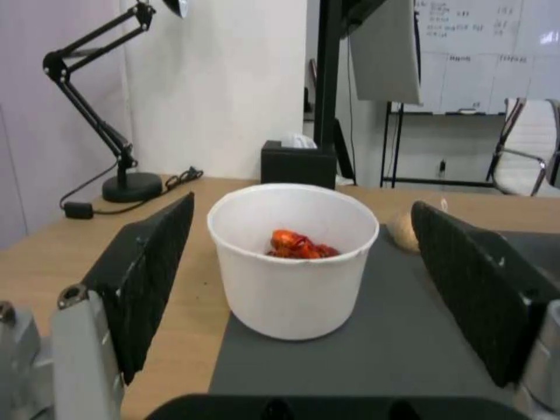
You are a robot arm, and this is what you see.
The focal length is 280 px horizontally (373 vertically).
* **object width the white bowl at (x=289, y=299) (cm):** 19
